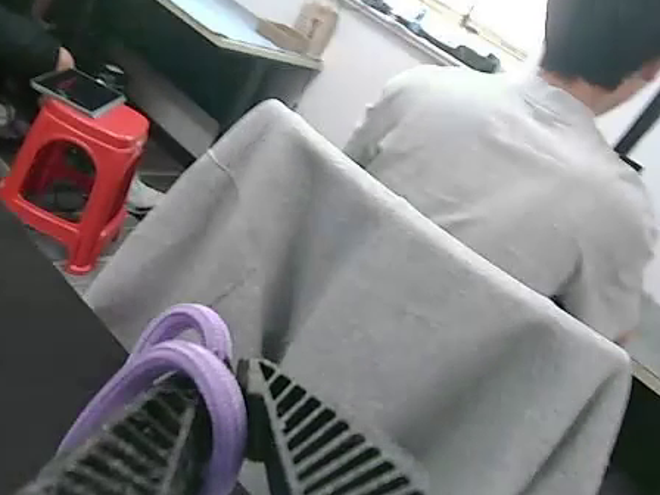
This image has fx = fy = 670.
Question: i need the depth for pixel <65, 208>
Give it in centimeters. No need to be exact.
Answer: 175 cm.

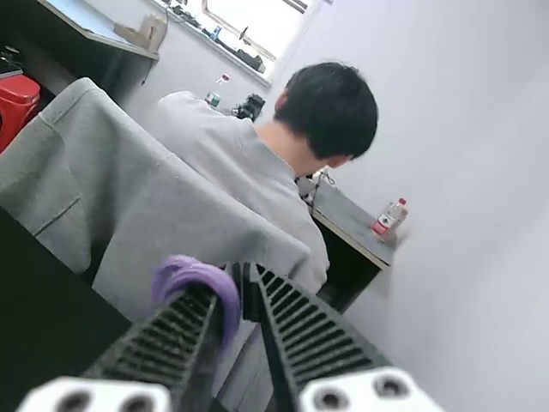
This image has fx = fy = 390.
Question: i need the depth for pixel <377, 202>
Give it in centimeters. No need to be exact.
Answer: 212 cm.

